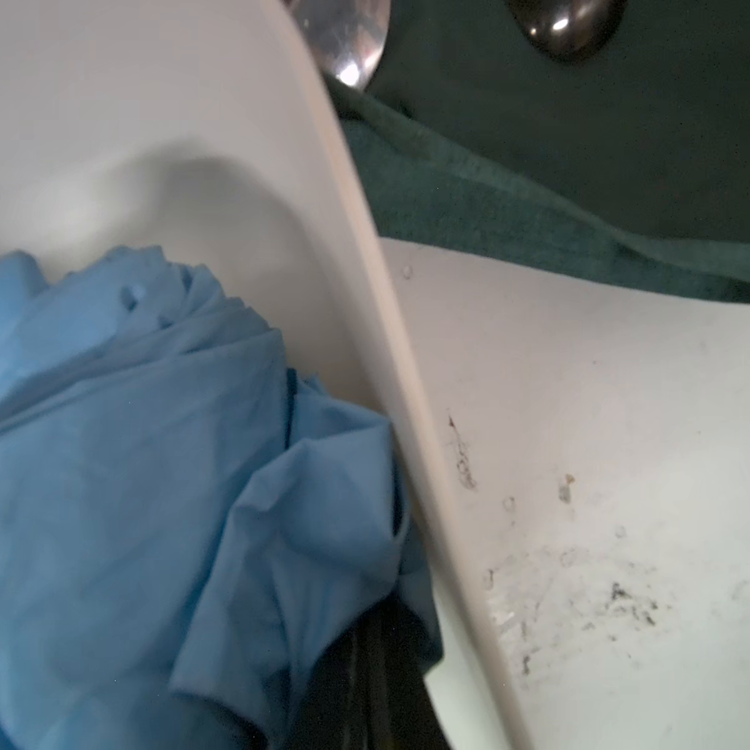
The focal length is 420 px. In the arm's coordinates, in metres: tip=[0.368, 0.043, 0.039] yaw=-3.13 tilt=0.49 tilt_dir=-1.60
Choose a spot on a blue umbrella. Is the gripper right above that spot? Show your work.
Blue umbrella: pixel (124, 469)
Where the gripper would land: (362, 554)
Gap right in the image ~ -0.037 m
Gap up in the image ~ 0.036 m
Image right, in the arm's axes = (cos(yaw), sin(yaw)) = (cos(-3.13), sin(-3.13)) = (-1.000, -0.012)
Image up, in the arm's axes = (-sin(yaw), cos(yaw)) = (0.012, -1.000)
Move = gap right * image right + gap up * image up = -0.037 * (-1.000, -0.012) + 0.036 * (0.012, -1.000) = (0.037, -0.036) m
Goal = tip + move = (0.368, 0.043) + (0.037, -0.036) = (0.405, 0.007) m
Length of the move = sqrt(0.037**2 + (-0.036)**2) = 0.052 m
Lined up (within 0.02 m)? 0.052 >= 0.02, so no
